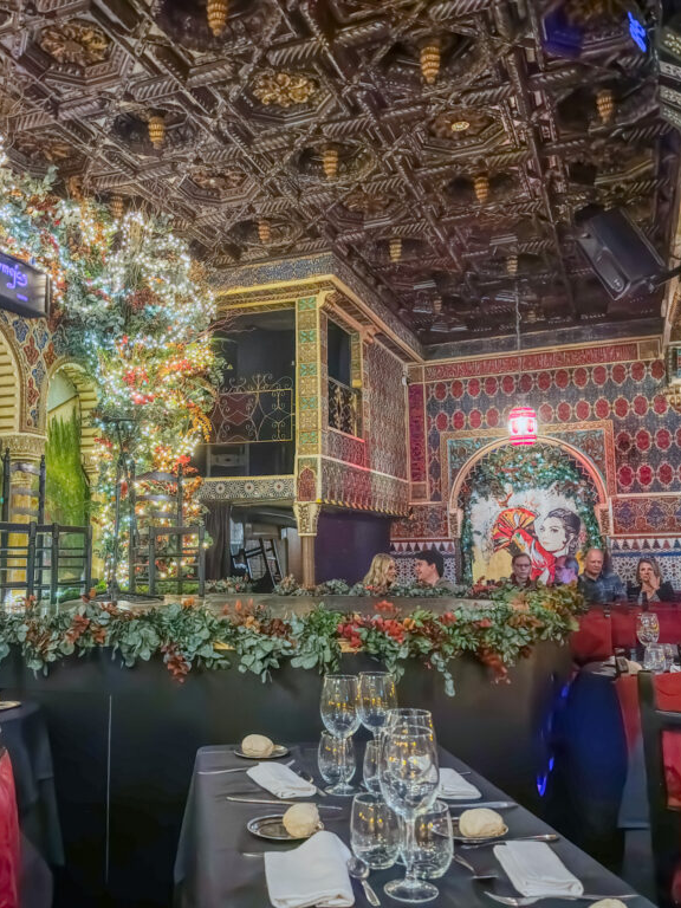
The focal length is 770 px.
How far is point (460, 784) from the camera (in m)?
2.02
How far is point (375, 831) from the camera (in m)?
1.46
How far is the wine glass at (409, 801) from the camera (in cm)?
146.4
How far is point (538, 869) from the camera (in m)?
1.48
